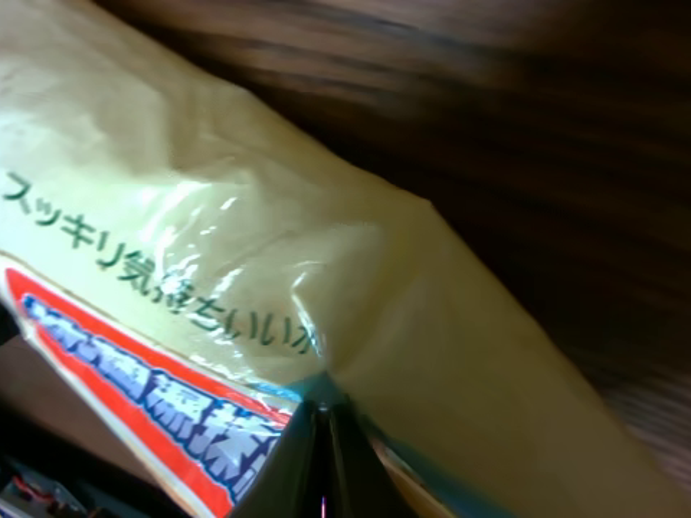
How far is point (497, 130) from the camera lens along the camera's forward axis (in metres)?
0.08

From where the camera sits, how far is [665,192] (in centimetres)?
7.6

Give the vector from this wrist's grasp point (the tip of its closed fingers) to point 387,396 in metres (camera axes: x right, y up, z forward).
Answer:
(0.013, 0.007, -0.002)

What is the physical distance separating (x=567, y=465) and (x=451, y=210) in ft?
0.19

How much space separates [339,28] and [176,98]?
0.113 feet

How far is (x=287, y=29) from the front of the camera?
0.269 ft

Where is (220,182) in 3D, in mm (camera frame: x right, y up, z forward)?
(-24, 15, 88)

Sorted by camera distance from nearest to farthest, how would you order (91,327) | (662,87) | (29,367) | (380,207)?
(662,87), (380,207), (91,327), (29,367)

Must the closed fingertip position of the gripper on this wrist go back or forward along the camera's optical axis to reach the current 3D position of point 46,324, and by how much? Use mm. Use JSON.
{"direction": "forward", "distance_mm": 32}

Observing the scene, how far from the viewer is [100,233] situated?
0.10 meters

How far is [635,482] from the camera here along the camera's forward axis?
0.331 feet

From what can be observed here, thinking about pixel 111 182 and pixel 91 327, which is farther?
pixel 91 327

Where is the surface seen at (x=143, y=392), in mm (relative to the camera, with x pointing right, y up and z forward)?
(-55, -36, 124)

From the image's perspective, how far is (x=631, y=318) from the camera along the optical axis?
0.09 m

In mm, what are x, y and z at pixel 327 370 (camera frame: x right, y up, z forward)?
(-4, -22, 92)

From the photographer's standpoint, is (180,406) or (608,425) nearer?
(608,425)

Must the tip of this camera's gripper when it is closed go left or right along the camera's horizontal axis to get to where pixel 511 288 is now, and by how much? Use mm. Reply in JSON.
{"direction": "right", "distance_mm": 40}

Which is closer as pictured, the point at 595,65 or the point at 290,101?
the point at 595,65

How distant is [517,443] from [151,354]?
8.6 centimetres

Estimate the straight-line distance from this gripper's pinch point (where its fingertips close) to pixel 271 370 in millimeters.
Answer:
16

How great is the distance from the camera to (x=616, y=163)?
0.249 feet

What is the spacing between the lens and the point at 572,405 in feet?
0.32

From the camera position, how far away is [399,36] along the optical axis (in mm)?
76

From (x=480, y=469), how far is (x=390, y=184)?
0.06 metres

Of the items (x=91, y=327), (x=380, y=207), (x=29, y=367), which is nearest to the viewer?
(x=380, y=207)

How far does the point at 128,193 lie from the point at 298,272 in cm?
4.0

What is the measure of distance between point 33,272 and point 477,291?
11.1cm
